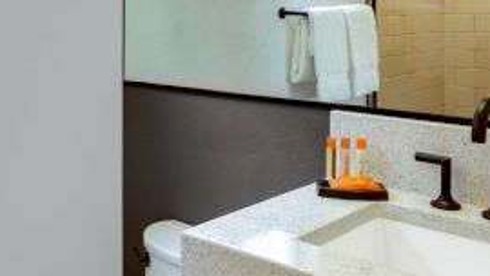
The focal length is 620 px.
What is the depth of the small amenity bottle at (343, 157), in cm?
144.0
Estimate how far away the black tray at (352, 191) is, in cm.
134.9
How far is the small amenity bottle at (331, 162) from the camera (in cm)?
143.8
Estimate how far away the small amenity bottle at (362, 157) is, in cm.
143.6
